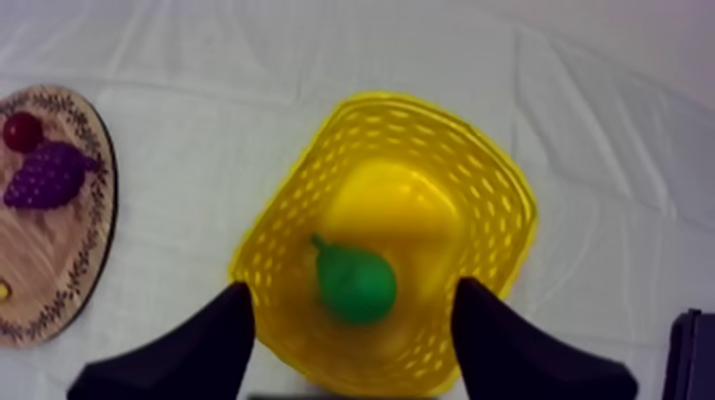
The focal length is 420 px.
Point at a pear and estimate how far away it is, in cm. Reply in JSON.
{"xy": [358, 283], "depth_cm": 33.0}
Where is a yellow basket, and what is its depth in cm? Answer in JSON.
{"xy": [425, 111], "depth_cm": 30.1}
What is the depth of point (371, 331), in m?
0.35
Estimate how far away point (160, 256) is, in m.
0.35
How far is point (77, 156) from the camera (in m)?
0.34
